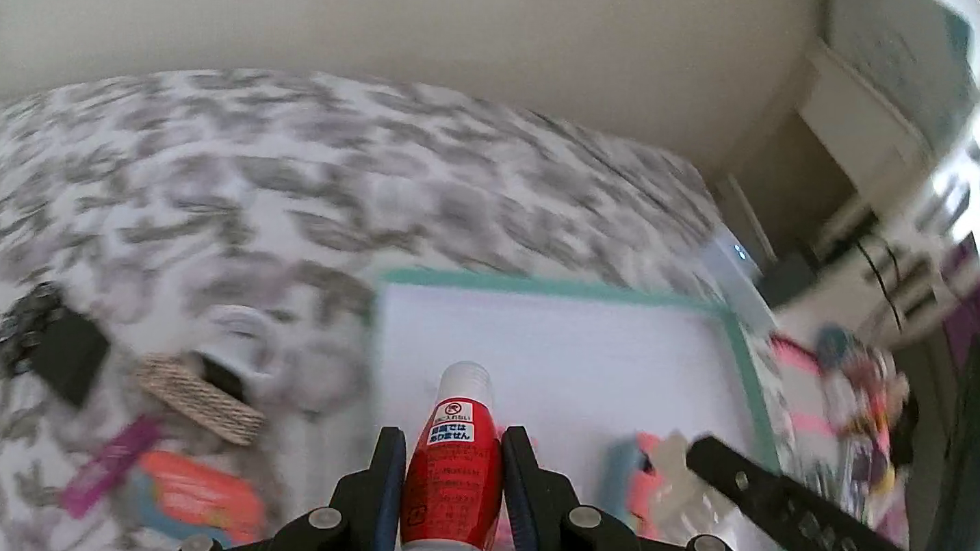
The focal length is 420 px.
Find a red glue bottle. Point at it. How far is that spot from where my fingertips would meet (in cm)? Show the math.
Where the fingertips would meet: at (447, 441), depth ≈ 13.1 cm
Red glue bottle: at (452, 493), depth ≈ 10.2 cm
Forward = object depth - fingertip depth = 10.2 - 13.1 = -2.9 cm
Right of the fingertips ≈ 0.1 cm
Down from the fingertips ≈ 0.6 cm
Straight-line distance = sqrt(forward^2 + right^2 + down^2) = sqrt((-2.9)^2 + 0.1^2 + 0.6^2) = 3.0 cm
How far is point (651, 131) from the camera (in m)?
0.478
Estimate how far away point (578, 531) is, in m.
0.075
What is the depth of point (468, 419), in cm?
12.1
